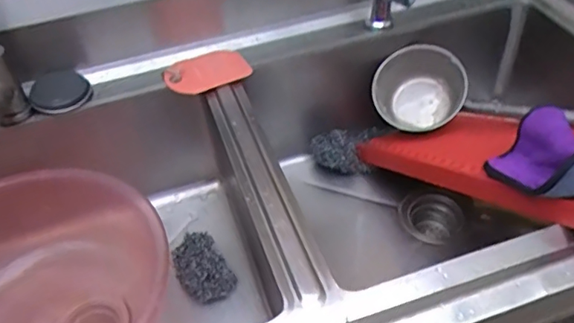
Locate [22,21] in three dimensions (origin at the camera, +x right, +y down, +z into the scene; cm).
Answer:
(-36.6, -19.3, 74.1)

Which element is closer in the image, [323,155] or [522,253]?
[522,253]

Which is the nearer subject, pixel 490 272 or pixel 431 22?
pixel 490 272

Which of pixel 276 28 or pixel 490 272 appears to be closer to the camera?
pixel 490 272

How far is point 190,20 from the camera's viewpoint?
769 millimetres

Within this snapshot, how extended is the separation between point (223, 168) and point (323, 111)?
0.638 ft

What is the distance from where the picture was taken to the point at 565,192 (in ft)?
1.751

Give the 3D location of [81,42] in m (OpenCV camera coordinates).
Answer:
(-0.286, -0.165, 0.745)

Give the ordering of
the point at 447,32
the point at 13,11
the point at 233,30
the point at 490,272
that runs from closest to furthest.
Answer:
the point at 490,272 < the point at 13,11 < the point at 233,30 < the point at 447,32

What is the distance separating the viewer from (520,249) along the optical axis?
1.765 feet

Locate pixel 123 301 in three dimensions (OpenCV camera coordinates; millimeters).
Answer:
(-244, 208, 795)

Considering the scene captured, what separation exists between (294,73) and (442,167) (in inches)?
10.66

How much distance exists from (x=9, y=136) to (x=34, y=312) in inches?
10.16

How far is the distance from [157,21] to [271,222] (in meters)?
0.357

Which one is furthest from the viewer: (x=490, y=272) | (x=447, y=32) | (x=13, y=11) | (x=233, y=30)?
(x=447, y=32)

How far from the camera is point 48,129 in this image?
75.5cm

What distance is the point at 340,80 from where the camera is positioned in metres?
0.878

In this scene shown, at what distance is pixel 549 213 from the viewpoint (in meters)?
0.568

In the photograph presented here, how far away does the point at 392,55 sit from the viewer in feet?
2.846

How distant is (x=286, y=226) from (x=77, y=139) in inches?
15.09

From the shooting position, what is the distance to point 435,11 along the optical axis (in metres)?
0.861

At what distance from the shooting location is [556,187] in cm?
53.7

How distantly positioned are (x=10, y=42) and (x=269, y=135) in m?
0.404
